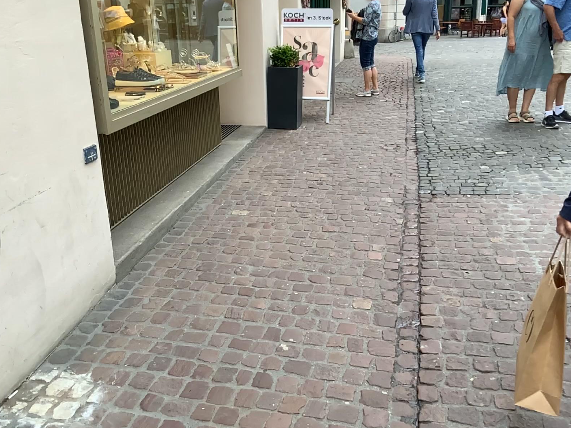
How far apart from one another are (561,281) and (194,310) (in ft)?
5.53

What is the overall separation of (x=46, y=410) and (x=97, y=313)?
692mm

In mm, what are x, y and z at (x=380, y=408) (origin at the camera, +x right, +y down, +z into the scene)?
(356, 725, 2155)

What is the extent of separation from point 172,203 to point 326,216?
1.08 m

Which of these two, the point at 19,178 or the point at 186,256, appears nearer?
the point at 19,178

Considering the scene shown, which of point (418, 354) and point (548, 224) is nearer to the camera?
point (418, 354)

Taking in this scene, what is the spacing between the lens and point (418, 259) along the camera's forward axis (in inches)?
131

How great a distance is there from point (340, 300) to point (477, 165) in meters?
2.62

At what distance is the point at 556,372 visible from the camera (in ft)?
5.67

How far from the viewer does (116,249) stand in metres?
3.28

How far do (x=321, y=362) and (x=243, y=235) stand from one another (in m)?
1.40

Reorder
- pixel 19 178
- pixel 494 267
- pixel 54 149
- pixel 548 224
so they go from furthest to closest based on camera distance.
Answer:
pixel 548 224 > pixel 494 267 > pixel 54 149 > pixel 19 178

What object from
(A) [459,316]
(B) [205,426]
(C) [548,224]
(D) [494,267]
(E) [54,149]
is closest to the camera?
(B) [205,426]

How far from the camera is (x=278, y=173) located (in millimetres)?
4866

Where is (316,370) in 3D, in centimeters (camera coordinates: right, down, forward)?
(13, 64, 237)

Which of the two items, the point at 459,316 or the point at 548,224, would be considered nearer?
the point at 459,316

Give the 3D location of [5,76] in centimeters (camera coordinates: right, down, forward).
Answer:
(-103, -51, 211)

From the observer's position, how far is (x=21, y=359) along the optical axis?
7.49 ft

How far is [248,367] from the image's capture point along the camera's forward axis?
2.39 metres

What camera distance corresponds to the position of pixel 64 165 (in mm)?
2545

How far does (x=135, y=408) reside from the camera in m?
2.16

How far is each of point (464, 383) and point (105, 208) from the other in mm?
1841

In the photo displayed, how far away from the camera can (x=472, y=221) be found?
3807 mm
